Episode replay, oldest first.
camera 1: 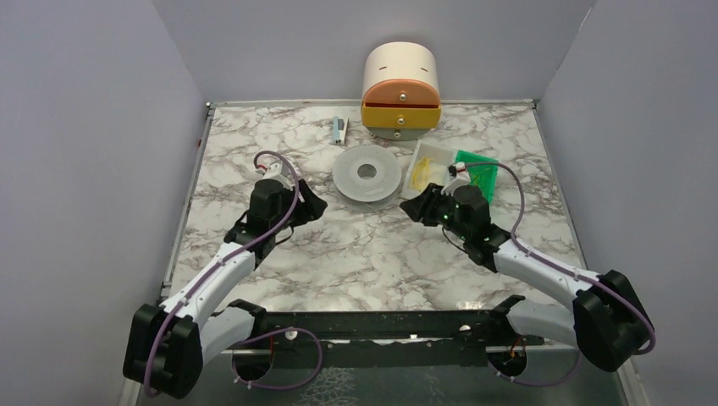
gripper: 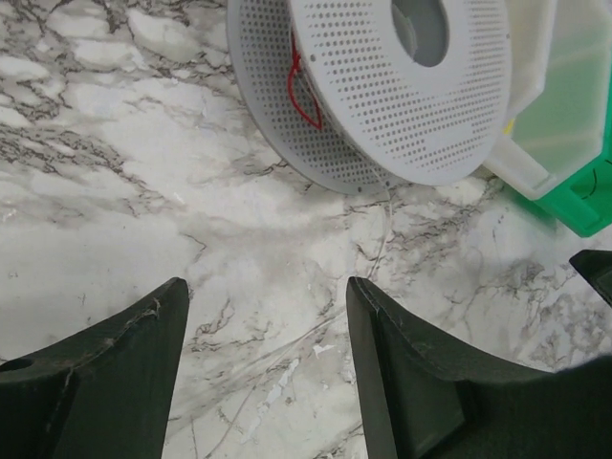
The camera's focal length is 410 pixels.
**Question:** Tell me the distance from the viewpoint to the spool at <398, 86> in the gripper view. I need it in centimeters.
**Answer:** Looks like 23.5 centimetres.

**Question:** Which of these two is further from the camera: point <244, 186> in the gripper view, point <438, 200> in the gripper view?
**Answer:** Point <438, 200> in the gripper view is the farther one.

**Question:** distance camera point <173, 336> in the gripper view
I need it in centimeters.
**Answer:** Looks like 12.4 centimetres.

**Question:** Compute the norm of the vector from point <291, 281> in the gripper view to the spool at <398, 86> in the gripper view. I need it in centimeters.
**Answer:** I'd say 13.4 centimetres.

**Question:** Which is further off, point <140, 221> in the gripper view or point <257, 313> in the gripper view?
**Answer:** Point <257, 313> in the gripper view is further away.

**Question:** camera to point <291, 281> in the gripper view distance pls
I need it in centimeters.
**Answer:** I'd say 27.0 centimetres.

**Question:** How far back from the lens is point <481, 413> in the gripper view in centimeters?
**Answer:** Around 5.1 centimetres.

